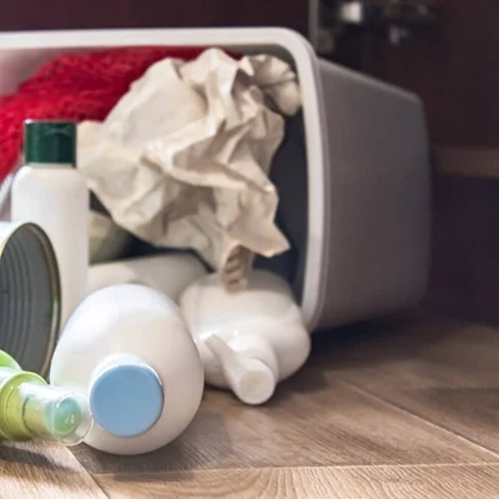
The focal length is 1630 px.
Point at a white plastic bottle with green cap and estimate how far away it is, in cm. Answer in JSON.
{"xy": [55, 202], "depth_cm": 103.8}
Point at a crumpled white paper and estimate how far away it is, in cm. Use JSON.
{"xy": [195, 156], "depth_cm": 109.2}
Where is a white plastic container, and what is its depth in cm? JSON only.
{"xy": [313, 170], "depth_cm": 110.1}
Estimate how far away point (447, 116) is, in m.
1.420
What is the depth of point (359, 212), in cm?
115.7
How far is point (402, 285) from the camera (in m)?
1.258
